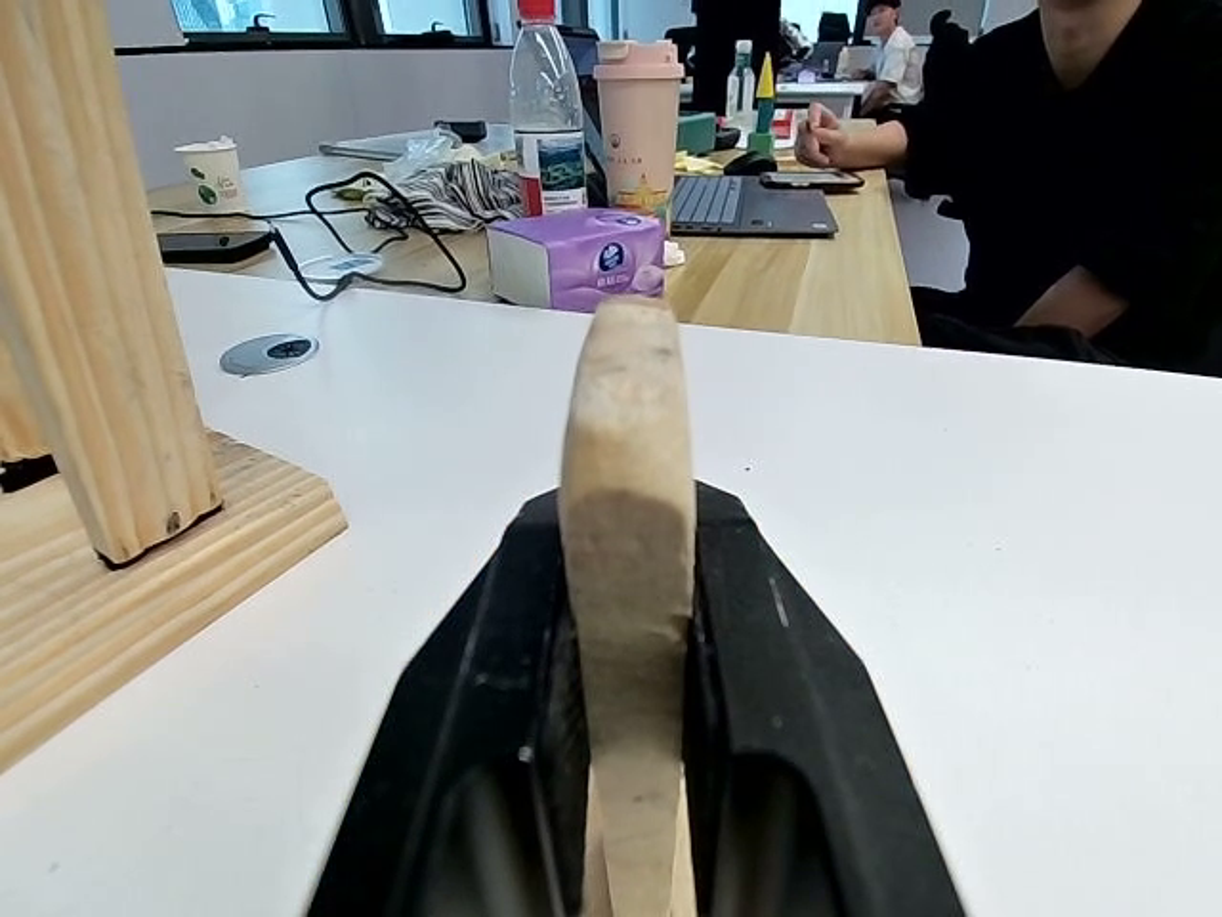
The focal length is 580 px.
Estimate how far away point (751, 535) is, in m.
0.07
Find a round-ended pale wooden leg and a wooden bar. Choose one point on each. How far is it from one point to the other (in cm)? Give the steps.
Round-ended pale wooden leg: at (625, 478), depth ≈ 5.7 cm
Wooden bar: at (86, 314), depth ≈ 15.8 cm
Offset in the image plane ≈ 15.4 cm
Depth offset = 15.8 - 5.7 = 10.1 cm
Distance = √(offset in the image plane² + depth offset²) = √(15.4² + 10.1²) = 18.4 cm
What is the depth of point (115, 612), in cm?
17.7
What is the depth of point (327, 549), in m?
0.22
